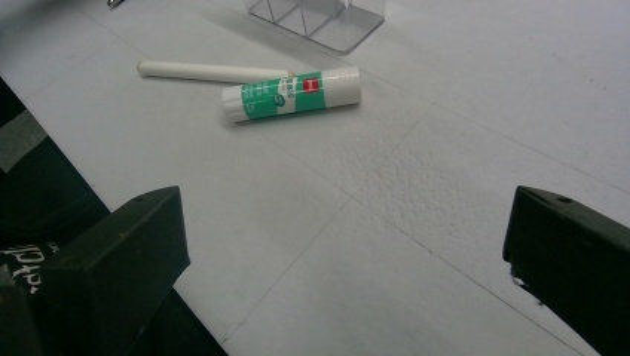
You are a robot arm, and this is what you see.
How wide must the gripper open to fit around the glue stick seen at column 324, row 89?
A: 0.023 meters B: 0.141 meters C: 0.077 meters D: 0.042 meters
A
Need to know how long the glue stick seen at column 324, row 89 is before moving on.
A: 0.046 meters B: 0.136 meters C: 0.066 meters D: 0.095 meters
D
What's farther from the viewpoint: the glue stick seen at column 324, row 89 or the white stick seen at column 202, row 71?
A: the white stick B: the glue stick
A
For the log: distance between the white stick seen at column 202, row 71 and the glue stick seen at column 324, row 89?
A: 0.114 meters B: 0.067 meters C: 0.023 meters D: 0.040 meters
A
